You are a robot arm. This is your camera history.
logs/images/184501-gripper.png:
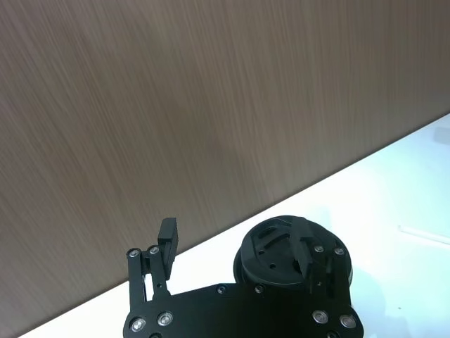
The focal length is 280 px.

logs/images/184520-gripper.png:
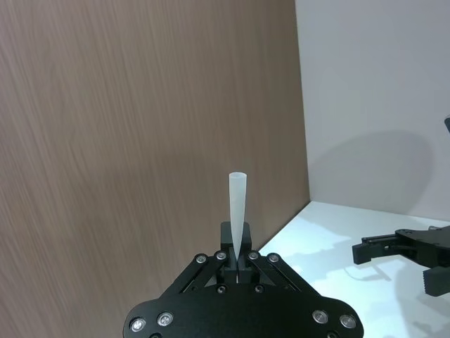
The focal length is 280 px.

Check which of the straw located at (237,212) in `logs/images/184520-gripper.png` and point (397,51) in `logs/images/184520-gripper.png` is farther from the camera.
Point (397,51) in `logs/images/184520-gripper.png`.

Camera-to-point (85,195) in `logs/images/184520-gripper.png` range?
Roughly 0.368 m.

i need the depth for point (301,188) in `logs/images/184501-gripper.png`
Roughly 0.471 m.

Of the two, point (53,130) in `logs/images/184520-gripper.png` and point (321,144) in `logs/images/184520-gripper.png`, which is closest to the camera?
Point (53,130) in `logs/images/184520-gripper.png`.

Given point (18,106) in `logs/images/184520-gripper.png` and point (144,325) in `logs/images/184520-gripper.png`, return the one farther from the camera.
Point (18,106) in `logs/images/184520-gripper.png`.

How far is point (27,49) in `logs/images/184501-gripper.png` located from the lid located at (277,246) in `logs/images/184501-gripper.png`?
Roughly 0.297 m.

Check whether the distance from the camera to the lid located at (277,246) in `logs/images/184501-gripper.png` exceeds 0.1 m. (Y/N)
Y.

